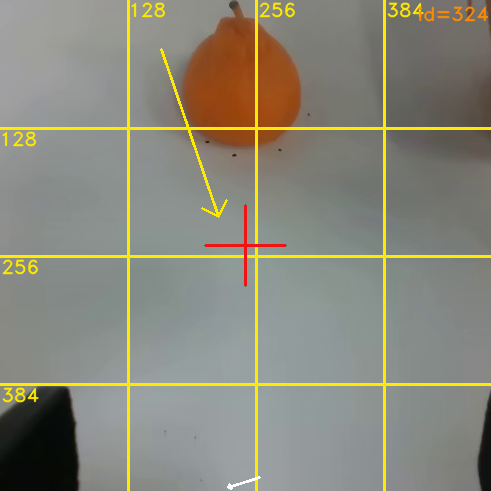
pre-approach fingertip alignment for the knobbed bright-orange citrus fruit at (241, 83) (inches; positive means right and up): (-0.5, +1.7)
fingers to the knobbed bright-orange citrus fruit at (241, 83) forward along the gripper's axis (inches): 12.9
